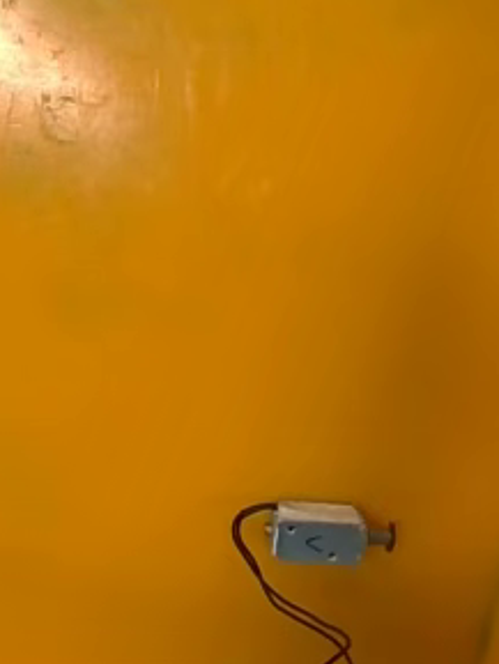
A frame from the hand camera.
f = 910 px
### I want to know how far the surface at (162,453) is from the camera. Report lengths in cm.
20.4 cm.

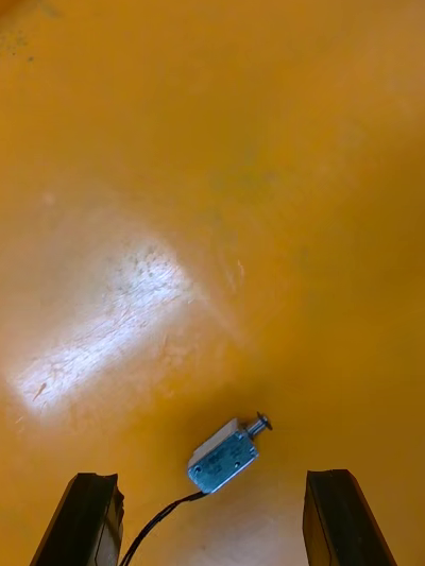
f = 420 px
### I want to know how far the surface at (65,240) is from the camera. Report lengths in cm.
13.1 cm.

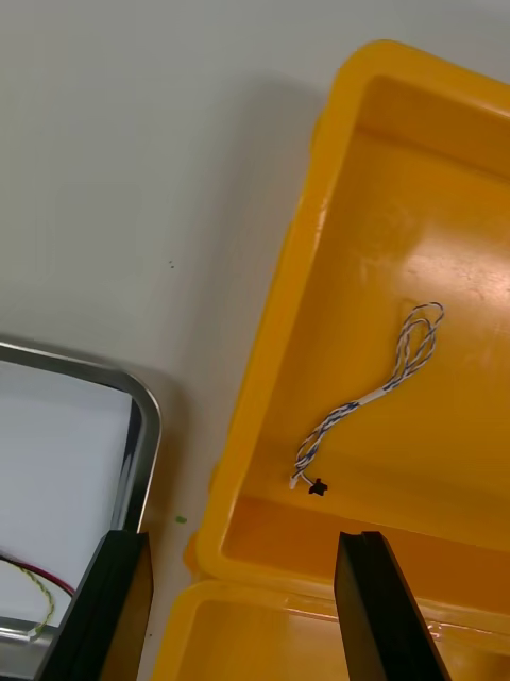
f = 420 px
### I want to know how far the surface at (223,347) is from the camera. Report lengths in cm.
29.1 cm.

